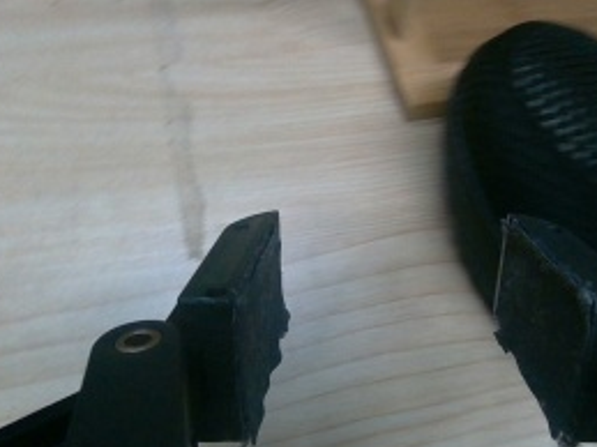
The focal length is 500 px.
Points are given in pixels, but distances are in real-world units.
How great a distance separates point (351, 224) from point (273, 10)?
0.394ft

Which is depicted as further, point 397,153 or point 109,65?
point 109,65

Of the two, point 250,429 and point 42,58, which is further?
point 42,58

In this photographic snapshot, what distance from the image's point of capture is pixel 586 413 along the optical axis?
0.072m

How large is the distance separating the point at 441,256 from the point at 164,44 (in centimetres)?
15.3

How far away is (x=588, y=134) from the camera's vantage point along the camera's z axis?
14.4 cm

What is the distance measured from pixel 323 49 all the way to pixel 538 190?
0.124 meters

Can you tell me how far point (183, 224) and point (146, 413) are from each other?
129 millimetres

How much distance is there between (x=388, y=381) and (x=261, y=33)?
16.4cm

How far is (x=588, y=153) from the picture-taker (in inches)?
5.63

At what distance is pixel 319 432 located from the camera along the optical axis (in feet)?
0.492

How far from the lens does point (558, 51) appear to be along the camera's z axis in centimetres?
15.8

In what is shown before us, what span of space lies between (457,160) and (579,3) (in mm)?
144

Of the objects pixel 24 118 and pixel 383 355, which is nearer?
pixel 383 355

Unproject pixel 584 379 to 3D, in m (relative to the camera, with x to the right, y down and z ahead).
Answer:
(0.043, 0.023, 0.071)

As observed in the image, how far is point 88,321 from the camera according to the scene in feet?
0.553

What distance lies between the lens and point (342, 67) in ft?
0.735

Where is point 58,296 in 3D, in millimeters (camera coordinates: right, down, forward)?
(-79, 24, 173)

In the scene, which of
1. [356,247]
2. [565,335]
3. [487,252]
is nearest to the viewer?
[565,335]

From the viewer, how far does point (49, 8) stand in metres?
0.242

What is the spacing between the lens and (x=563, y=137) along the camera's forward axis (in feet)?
0.480

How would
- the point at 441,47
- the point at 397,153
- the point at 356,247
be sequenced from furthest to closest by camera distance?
the point at 441,47
the point at 397,153
the point at 356,247

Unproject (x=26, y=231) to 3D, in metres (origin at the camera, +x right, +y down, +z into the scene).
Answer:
(-0.095, 0.003, 0.185)
